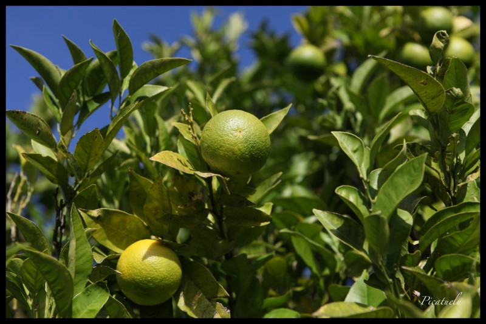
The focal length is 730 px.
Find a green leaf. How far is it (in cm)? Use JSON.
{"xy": [78, 253], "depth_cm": 70.5}
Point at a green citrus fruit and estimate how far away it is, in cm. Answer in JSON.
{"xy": [235, 143], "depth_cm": 72.0}
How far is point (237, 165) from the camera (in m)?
0.731
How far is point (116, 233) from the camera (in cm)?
79.5
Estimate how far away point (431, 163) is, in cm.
78.2
